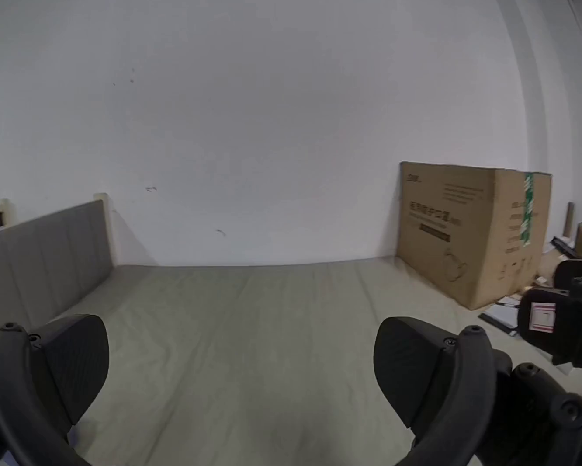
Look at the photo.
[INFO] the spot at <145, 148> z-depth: 38 inches
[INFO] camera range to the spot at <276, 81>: 39 inches
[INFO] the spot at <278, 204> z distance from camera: 45 inches
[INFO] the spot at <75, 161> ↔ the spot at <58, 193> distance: 9 inches
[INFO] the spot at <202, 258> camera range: 45 inches
